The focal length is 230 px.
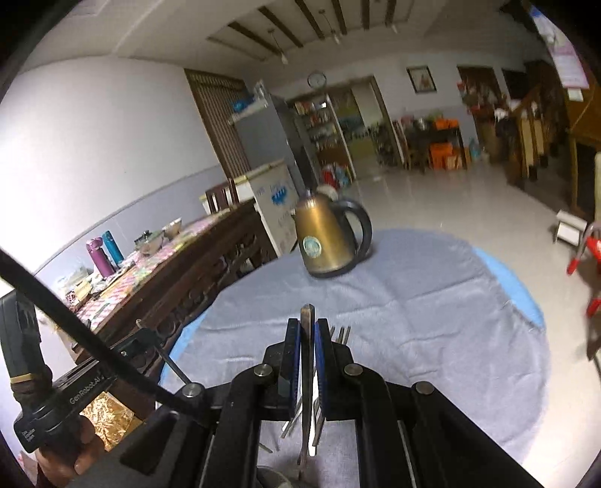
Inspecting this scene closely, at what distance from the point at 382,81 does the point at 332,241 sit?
14.745 feet

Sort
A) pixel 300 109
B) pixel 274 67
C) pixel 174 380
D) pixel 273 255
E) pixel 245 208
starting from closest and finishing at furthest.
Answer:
pixel 174 380
pixel 245 208
pixel 273 255
pixel 274 67
pixel 300 109

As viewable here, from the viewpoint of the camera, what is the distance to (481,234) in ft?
4.760

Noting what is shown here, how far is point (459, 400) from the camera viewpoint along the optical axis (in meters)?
0.225

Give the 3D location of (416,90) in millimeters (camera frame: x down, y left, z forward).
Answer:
(-3296, -2116, 3045)

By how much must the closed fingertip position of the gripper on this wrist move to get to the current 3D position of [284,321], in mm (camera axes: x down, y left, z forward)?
(94, 49, 395)

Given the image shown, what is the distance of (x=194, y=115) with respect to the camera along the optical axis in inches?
77.73

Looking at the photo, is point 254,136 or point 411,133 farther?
point 411,133

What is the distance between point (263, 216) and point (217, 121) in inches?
66.03

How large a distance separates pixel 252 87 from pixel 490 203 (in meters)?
4.114

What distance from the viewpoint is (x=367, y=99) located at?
11.889ft

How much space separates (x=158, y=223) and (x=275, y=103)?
2152 mm

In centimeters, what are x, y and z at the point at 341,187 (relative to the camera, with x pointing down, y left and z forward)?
(-143.3, -68.1, 407.9)

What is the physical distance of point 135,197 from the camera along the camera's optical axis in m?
1.348

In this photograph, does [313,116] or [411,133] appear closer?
[411,133]

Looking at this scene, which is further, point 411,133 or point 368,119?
point 368,119

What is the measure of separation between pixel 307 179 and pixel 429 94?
3105 millimetres

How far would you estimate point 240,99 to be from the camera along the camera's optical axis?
2.901 m

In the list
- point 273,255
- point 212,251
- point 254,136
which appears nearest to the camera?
point 212,251

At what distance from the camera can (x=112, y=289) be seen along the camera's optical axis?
0.604 meters

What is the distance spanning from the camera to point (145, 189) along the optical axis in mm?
1443

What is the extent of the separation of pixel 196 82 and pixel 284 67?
85.07 inches

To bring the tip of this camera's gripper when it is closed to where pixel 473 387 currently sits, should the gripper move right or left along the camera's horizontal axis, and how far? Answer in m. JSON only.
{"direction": "right", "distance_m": 0.241}

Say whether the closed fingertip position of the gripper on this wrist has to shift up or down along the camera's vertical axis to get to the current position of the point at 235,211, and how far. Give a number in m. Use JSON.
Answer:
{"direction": "up", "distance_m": 0.260}

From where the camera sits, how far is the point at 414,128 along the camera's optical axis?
3.011m

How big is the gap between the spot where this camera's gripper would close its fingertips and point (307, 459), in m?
0.256

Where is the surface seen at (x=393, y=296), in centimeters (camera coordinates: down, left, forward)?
(6.7, -18.7, 46.3)
